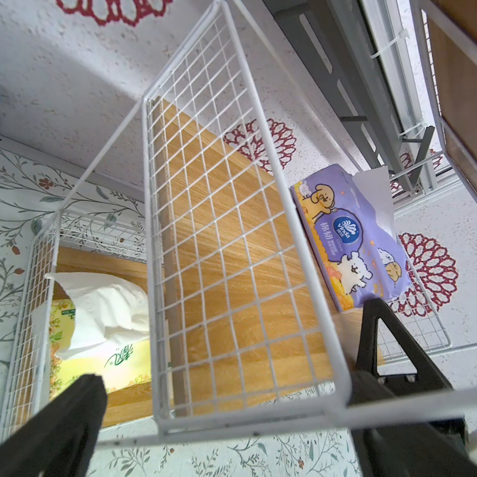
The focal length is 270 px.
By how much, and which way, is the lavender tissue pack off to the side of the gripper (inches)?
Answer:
The lateral shift required before the jaws line up with the lavender tissue pack is 4.8 inches right.
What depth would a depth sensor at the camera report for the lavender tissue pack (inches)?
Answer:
The lavender tissue pack sits 9.9 inches from the camera.
